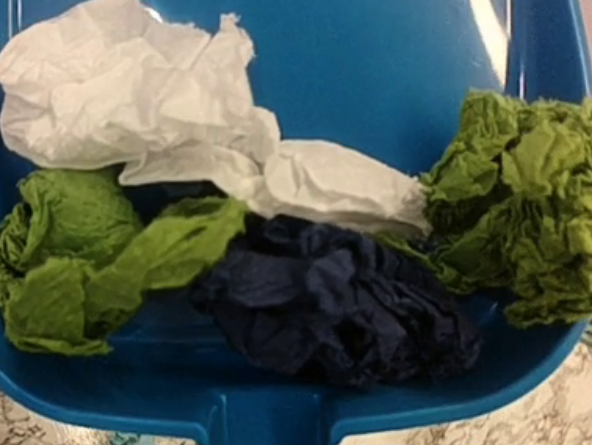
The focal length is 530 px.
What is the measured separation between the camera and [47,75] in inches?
3.23

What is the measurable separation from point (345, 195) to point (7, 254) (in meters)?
0.060

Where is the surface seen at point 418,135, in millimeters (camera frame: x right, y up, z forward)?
(24, 17, 100)

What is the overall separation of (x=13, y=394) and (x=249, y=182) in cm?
5.2

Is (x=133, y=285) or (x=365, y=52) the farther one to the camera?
(x=365, y=52)

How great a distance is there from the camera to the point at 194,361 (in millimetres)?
94

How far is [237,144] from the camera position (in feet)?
0.294

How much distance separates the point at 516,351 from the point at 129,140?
0.244ft

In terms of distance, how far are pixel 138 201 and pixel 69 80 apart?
26mm

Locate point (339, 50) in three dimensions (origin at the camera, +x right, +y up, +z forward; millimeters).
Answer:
(9, 34, 100)

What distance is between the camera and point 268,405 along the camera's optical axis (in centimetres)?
8.0

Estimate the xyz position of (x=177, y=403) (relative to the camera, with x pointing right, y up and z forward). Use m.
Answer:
(-0.019, -0.028, 0.079)

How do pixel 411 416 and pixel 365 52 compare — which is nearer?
pixel 411 416

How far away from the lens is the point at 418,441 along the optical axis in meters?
0.485

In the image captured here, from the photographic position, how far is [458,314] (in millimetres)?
87

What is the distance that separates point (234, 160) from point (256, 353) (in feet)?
0.105

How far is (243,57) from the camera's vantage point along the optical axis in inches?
3.70

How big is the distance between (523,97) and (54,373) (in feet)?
0.340

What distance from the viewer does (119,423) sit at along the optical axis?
0.073 metres

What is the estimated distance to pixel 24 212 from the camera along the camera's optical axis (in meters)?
0.084
